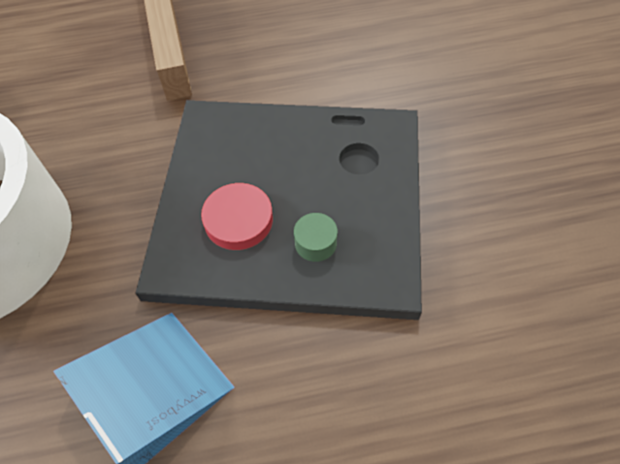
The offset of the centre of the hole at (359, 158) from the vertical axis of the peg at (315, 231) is 5.4 cm.
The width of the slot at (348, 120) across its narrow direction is 0.7 cm.
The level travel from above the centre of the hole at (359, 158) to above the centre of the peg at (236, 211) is 6.9 cm.
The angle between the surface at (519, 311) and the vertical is 90 degrees.
